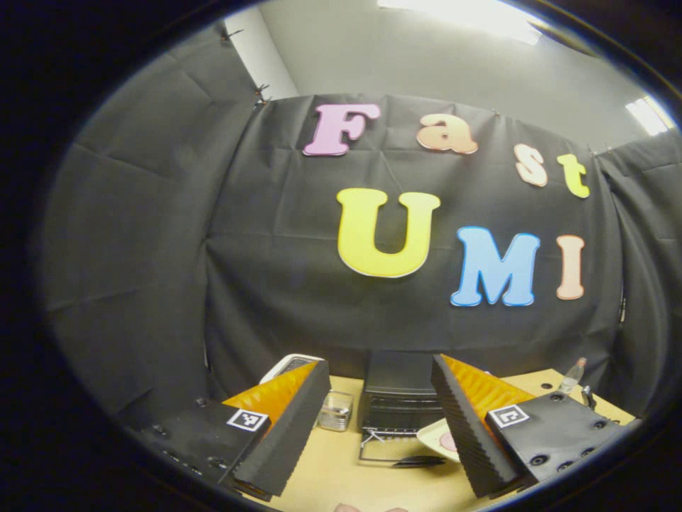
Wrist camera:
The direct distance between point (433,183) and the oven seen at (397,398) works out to 78 centimeters.
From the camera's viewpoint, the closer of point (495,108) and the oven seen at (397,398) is the oven seen at (397,398).
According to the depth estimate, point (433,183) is 74 centimeters from the camera.
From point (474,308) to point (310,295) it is 58 centimeters.
